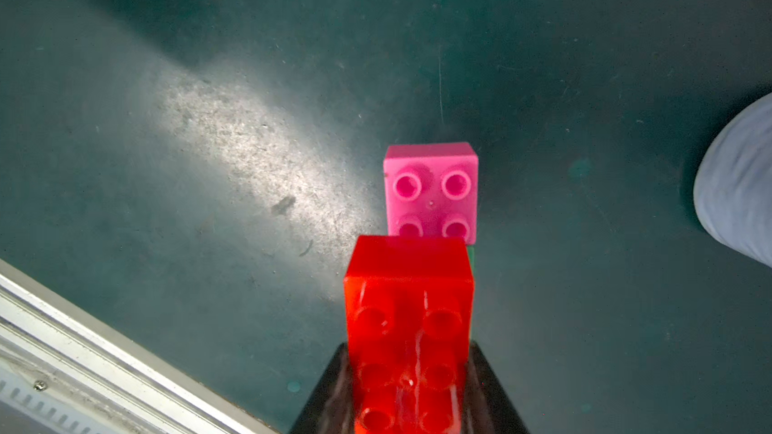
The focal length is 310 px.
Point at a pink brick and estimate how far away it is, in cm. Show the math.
Location: (430, 190)
Edges: (385, 191), (477, 194)
Size in the image = √((477 - 385)² + (194 - 191)²) = 92 px
Real size ≈ 3.3 cm
Depth = focal length × real size / size in the image = 310 × 3.3 / 92 = 11.1 cm
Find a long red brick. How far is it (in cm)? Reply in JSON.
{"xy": [407, 279], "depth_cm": 7.6}
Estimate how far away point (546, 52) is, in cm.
18.4
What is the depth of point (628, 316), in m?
0.24
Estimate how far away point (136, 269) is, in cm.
23.9
